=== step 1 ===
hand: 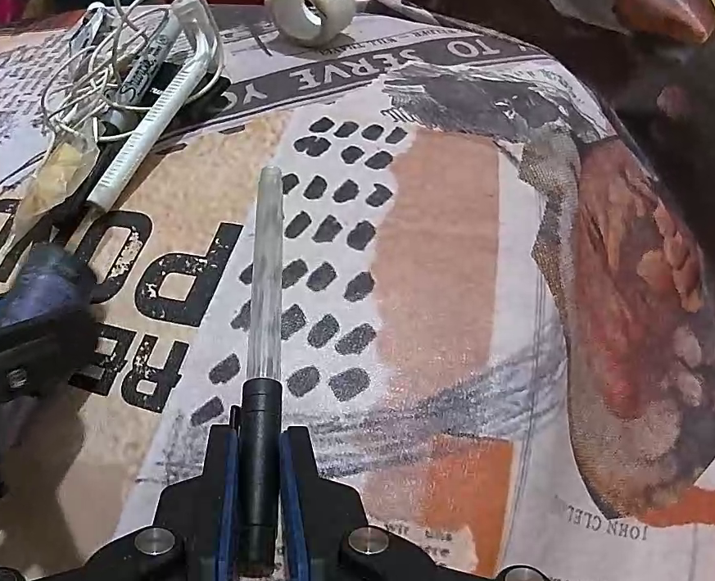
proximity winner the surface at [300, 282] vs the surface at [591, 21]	surface at [300, 282]
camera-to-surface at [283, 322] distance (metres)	0.15
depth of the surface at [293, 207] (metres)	0.17
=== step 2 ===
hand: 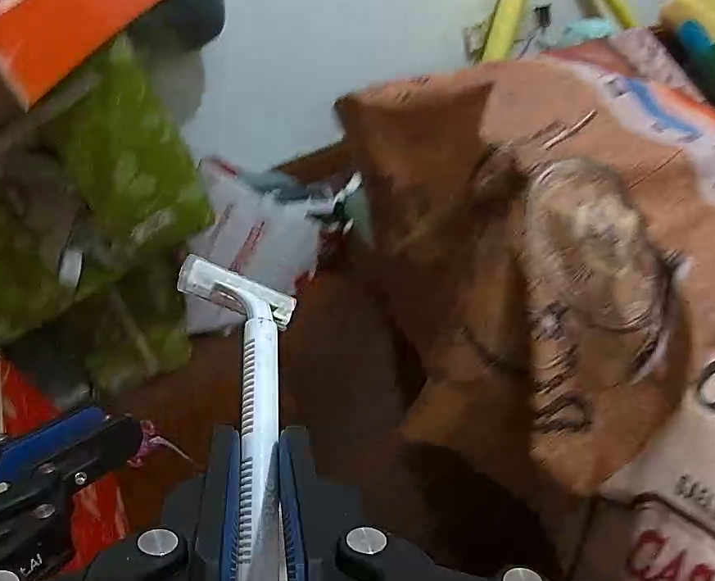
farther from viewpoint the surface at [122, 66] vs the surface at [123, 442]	surface at [122, 66]
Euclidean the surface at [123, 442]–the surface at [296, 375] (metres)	0.70
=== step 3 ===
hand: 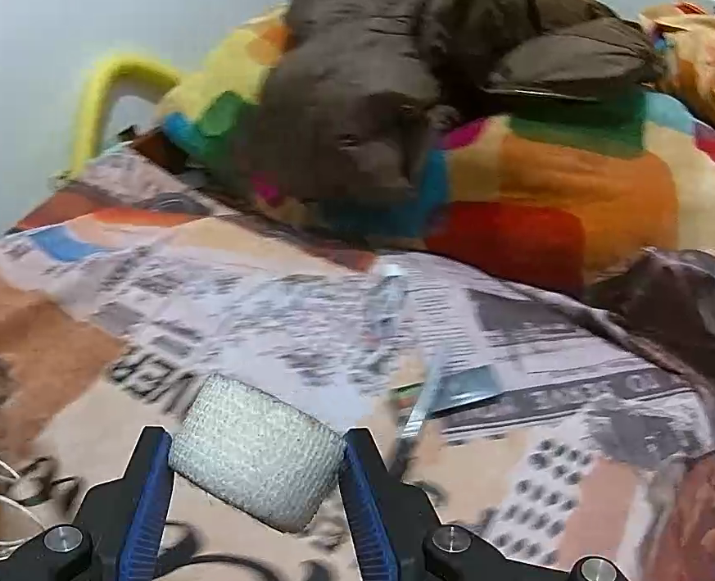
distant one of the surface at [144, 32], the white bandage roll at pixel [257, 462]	surface at [144, 32]
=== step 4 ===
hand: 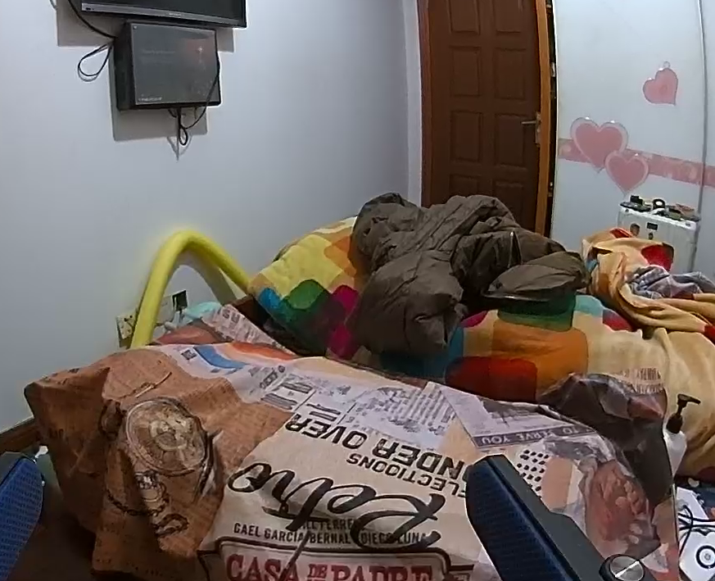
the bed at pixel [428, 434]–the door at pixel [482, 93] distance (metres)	2.74
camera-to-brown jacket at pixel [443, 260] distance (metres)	0.92
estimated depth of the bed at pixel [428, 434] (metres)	0.69
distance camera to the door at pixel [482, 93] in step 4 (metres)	2.93
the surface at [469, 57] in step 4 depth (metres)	2.89
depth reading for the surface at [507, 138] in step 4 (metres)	2.93
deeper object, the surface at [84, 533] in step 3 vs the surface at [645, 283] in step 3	surface at [645, 283] in step 3
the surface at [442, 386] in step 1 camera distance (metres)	0.14
